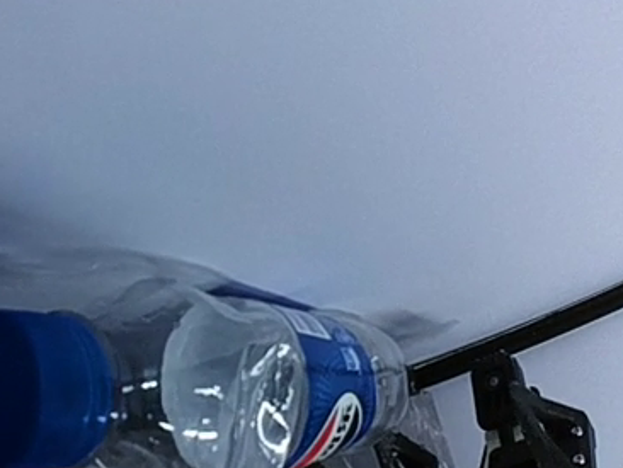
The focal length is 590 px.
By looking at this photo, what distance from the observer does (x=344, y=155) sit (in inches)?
5.22

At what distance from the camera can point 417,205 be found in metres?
0.179

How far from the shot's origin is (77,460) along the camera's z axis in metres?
0.095

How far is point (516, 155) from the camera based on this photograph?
0.168m

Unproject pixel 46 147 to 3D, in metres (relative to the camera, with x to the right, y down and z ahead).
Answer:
(-0.044, -0.015, 0.091)

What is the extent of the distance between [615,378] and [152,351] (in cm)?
75.2

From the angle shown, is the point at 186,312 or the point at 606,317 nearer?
the point at 186,312

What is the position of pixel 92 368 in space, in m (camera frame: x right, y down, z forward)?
(-0.039, 0.024, 0.097)

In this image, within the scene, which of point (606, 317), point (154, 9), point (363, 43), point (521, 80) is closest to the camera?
point (154, 9)

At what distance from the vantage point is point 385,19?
0.302ft

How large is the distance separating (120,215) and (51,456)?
53mm

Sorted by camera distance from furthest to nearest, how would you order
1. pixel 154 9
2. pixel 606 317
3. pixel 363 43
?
pixel 606 317
pixel 363 43
pixel 154 9

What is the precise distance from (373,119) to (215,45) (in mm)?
46

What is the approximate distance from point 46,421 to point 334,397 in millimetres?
116

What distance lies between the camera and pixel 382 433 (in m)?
0.257

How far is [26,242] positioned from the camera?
11.6 cm

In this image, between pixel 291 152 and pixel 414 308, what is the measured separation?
0.786ft

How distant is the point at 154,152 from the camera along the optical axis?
10.5cm

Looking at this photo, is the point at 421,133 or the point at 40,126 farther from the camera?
the point at 421,133

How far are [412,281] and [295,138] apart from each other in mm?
169

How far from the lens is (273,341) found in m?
0.153

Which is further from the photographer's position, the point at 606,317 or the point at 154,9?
the point at 606,317

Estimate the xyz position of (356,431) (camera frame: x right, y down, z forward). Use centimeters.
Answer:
(1.8, 7.6, 21.7)
